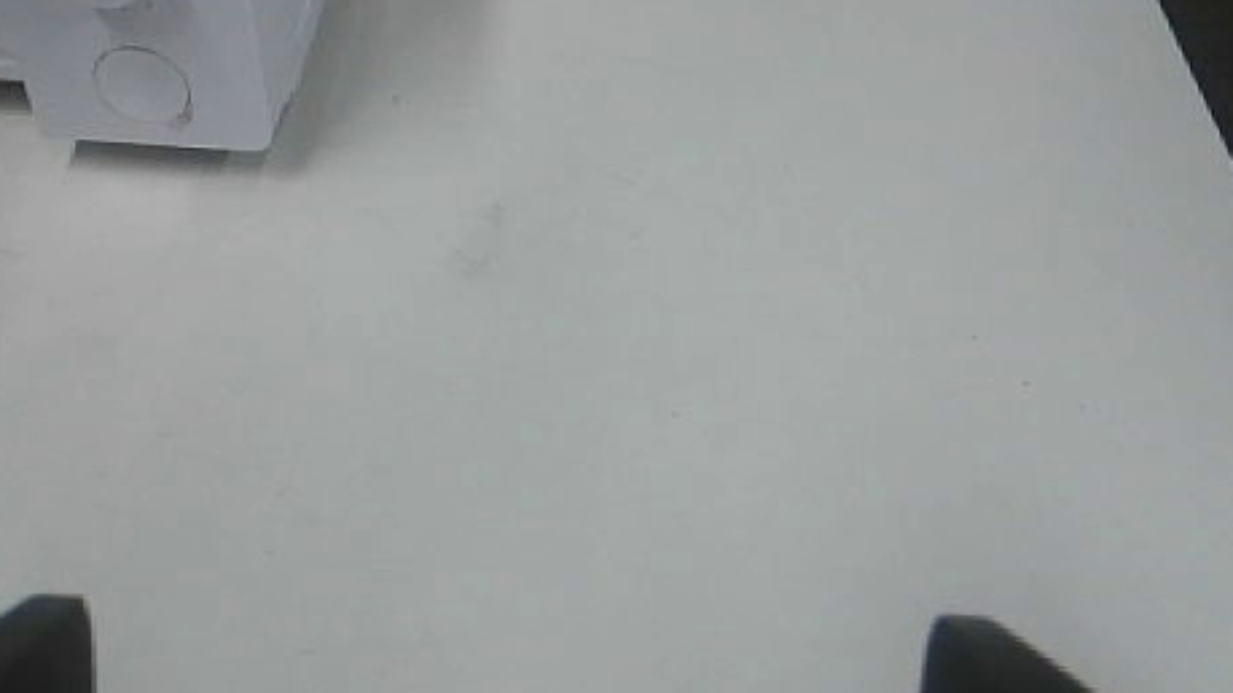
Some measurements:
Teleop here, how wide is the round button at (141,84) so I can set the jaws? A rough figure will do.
About 3 centimetres, judging by the image.
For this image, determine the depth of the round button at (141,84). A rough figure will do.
51 centimetres from the camera.
